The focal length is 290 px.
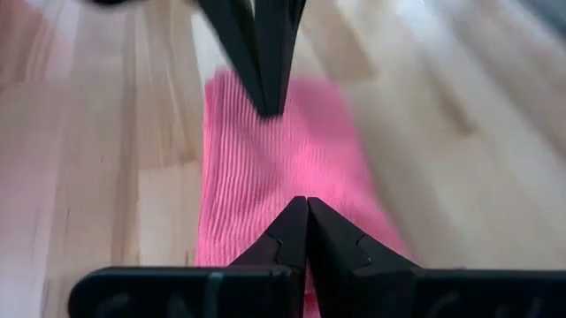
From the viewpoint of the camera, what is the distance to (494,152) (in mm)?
189

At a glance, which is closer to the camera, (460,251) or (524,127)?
(460,251)

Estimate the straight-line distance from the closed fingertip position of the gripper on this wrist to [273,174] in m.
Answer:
0.053

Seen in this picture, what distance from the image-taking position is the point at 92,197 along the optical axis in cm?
15.7

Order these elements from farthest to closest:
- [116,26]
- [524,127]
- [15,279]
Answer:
[116,26]
[524,127]
[15,279]

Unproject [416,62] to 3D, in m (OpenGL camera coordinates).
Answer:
(0.106, 0.080, -0.229)

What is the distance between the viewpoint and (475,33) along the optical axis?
253mm

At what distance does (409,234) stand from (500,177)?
0.078 m

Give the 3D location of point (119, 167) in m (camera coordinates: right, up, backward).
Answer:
(-0.097, -0.003, -0.167)

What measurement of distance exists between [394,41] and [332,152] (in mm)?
135

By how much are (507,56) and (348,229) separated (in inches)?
10.20

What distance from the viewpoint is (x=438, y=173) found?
178mm

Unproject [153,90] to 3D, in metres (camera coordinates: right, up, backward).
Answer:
(-0.091, 0.049, -0.198)

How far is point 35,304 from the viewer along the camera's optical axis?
13.0 centimetres

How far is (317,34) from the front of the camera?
238 mm

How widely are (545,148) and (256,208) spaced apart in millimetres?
200

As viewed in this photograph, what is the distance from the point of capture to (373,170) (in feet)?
0.579

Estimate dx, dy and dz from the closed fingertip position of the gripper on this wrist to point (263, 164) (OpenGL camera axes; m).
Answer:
(-0.022, 0.017, -0.051)

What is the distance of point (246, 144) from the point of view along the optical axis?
0.166 meters

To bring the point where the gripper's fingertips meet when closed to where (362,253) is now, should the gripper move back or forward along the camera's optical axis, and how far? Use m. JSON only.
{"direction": "back", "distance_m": 0.046}

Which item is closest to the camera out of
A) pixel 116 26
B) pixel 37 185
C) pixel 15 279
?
pixel 15 279

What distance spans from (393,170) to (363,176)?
0.082 feet

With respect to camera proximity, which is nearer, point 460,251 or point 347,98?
point 460,251

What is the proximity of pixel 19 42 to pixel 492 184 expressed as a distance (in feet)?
1.135

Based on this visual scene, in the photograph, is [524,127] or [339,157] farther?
[524,127]

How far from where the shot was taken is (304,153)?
0.549 feet

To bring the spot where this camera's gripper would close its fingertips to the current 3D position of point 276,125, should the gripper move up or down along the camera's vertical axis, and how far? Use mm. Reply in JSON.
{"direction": "up", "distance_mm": 41}
